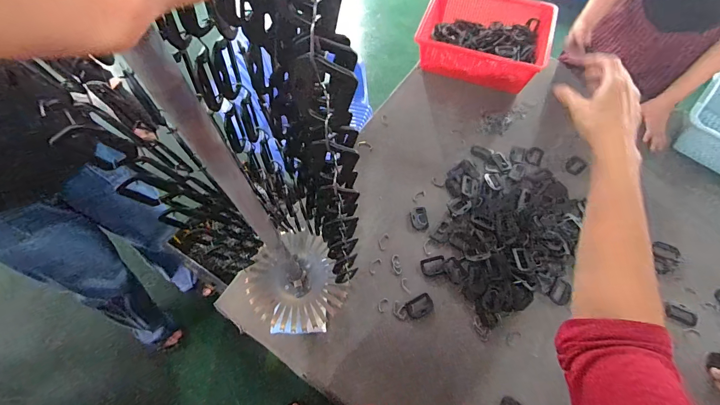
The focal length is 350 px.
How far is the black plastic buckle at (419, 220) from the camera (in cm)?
88.8
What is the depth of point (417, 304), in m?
0.789
